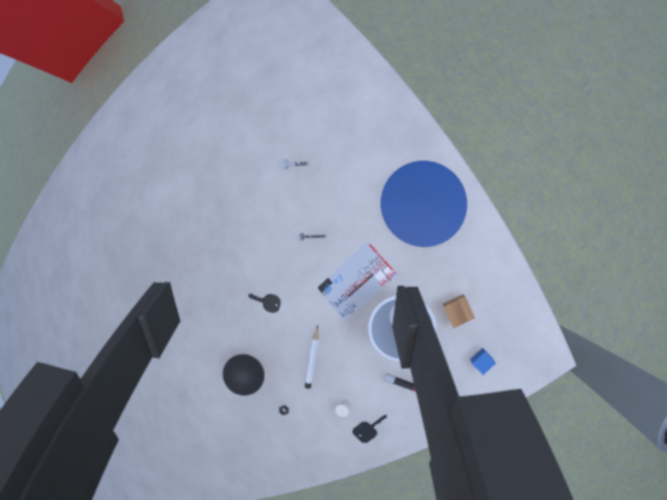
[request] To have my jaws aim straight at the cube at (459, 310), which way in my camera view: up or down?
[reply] down
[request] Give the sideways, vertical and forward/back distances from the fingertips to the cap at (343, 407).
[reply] 2.9 centimeters to the right, 28.2 centimeters down, 17.6 centimeters forward
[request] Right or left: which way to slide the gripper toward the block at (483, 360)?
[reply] right
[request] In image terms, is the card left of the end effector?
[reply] no
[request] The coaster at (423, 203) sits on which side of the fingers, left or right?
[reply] right
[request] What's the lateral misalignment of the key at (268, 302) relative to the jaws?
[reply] 6.8 centimeters to the left
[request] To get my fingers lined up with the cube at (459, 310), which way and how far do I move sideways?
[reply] 15.3 centimeters to the right
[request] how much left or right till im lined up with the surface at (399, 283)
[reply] 9.4 centimeters to the right
